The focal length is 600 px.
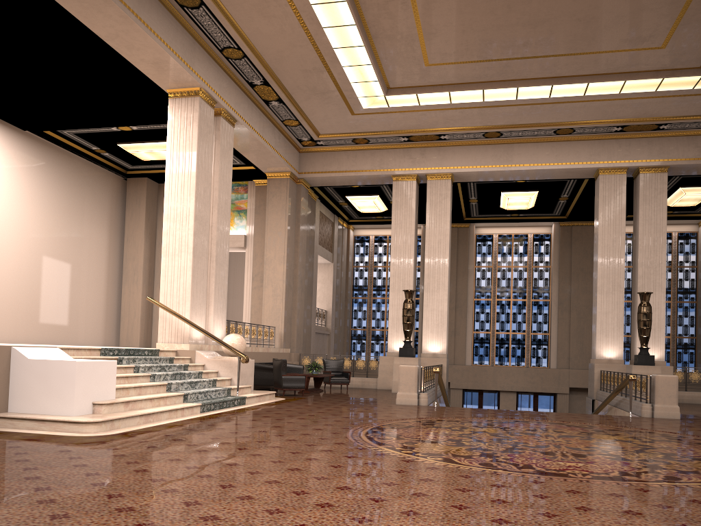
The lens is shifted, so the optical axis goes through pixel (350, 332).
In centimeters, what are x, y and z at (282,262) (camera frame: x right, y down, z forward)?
(-202, -207, 1792)

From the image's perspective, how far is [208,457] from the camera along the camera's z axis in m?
5.64

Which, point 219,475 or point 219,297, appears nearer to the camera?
point 219,475

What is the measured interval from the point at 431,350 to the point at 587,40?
8708 millimetres

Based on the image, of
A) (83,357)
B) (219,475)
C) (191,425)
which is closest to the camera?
(219,475)

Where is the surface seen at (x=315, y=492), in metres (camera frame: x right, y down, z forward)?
(-0.25, 1.16, 4.36)

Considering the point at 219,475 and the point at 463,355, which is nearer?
the point at 219,475

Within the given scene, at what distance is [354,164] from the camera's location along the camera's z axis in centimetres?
1811

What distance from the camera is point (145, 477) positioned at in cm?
467

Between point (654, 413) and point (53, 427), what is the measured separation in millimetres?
10102

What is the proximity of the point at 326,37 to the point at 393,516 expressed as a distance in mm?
10912

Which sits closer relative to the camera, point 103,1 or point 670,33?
point 103,1

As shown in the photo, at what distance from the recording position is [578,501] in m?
4.38

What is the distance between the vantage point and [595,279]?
16.8 meters

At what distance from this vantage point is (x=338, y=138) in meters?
17.5

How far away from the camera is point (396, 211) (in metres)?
17.9

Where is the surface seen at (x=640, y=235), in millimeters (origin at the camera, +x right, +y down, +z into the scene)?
(7886, -2619, 16407)

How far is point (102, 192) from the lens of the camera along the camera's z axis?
60.2 feet

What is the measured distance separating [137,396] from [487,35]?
9590mm

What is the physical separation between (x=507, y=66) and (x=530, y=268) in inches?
470

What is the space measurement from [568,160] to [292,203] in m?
8.02

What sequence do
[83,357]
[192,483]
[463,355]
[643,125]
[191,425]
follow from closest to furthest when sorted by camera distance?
[192,483] < [191,425] < [83,357] < [643,125] < [463,355]

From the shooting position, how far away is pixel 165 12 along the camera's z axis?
35.6ft
